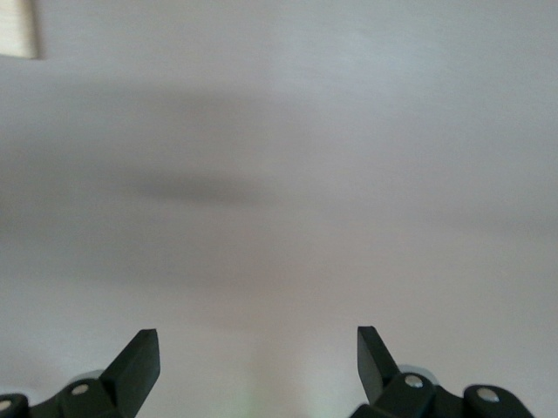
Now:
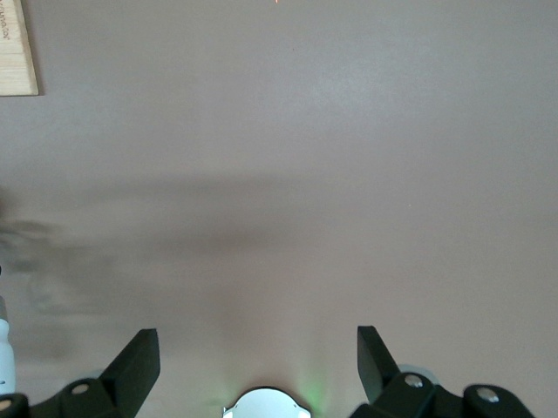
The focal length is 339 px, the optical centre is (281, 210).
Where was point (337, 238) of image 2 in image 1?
[409, 299]
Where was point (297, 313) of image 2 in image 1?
[340, 372]
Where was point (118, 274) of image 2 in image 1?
[125, 306]
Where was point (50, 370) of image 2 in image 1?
hidden
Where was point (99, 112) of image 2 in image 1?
[125, 99]
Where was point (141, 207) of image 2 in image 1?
[168, 232]
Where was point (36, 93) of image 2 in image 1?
[34, 55]
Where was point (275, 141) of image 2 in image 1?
[364, 176]
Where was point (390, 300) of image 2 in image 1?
[449, 370]
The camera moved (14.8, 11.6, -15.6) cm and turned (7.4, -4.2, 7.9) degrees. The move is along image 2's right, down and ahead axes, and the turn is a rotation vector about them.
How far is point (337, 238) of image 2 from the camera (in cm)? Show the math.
In image 1: (409, 299)
Lens distortion: small
Corrected for the turn = (409, 299) rotated by (-7.4, 4.2, -7.9) degrees = (459, 329)
Shift in x = 459 − 337 = 122 px
Pixels from centre = 459 − 281 = 178 px
Depth = (focal length × move right − pixels from centre × move ahead) ÷ shift = (339 × 14.8 − 178 × (-15.6)) ÷ 122 = (5017.2 − (-2776.8)) ÷ 122 = 7794 ÷ 122 = 63.9 cm
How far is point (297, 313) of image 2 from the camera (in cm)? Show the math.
In image 1: (340, 372)
Lens distortion: small
Corrected for the turn = (340, 372) rotated by (-7.4, 4.2, -7.9) degrees = (398, 421)
Shift in y = 421 − 313 = 108 px
Pixels from centre = 421 − 210 = 211 px
Depth = (focal length × move down − pixels from centre × move ahead) ÷ shift = (339 × 11.6 − 211 × (-15.6)) ÷ 108 = (3932.4 − (-3291.6)) ÷ 108 = 7224 ÷ 108 = 66.9 cm
